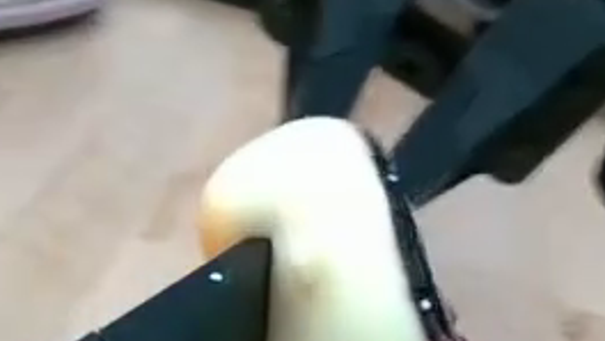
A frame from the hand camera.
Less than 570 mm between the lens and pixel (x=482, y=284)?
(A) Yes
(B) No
A
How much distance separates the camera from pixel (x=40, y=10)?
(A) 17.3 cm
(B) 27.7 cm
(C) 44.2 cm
C
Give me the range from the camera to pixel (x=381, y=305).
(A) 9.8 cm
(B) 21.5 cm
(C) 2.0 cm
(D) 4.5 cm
A
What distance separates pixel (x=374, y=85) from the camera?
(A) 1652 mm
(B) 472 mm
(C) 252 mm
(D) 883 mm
B
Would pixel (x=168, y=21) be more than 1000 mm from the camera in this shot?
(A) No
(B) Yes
A
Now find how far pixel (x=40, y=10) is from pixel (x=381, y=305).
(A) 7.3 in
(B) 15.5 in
B
